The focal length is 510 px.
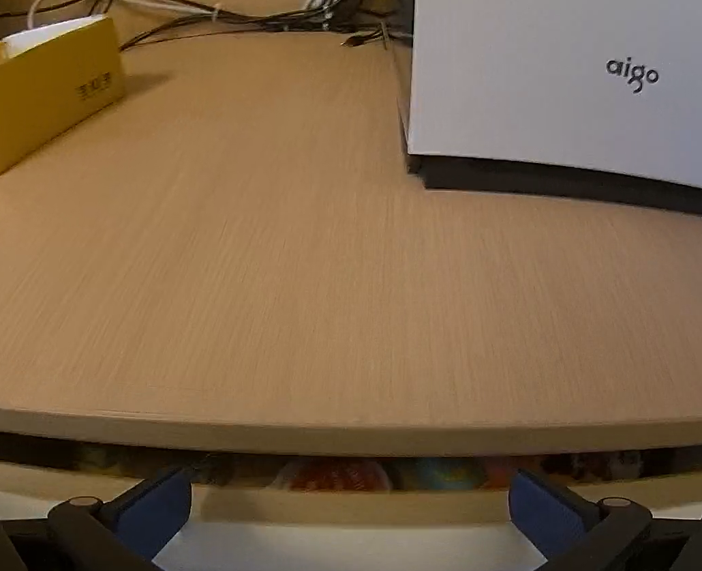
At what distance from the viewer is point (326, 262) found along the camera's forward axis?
21.0cm

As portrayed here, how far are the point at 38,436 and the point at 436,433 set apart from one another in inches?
6.08

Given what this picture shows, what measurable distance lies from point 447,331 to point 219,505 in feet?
0.331

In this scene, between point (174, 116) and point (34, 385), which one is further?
point (174, 116)

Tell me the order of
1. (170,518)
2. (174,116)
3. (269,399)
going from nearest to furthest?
(170,518), (269,399), (174,116)

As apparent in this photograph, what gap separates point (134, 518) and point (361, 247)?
0.151 meters

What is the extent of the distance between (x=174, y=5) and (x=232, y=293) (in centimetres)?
52.3

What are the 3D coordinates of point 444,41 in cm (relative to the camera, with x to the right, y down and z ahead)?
(3.8, -10.4, 19.6)

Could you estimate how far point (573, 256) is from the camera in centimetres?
21.4

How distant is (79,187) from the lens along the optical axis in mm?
271

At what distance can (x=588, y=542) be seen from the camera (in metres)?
0.068

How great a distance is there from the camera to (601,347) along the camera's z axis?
0.570ft

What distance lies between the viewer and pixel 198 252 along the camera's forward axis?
21.7 centimetres

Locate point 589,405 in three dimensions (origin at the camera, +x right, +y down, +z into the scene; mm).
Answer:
(80, 38, 154)

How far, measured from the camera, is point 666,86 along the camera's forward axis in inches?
7.54

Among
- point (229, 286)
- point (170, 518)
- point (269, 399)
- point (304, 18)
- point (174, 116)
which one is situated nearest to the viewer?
point (170, 518)

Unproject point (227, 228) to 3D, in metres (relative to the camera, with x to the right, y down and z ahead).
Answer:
(-0.057, -0.027, 0.230)

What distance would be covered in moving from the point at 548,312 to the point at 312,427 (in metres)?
0.102

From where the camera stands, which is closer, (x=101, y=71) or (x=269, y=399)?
(x=269, y=399)

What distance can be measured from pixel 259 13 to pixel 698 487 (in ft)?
2.042

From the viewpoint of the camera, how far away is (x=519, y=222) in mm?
233

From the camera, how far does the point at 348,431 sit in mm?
150

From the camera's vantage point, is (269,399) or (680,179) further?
(680,179)
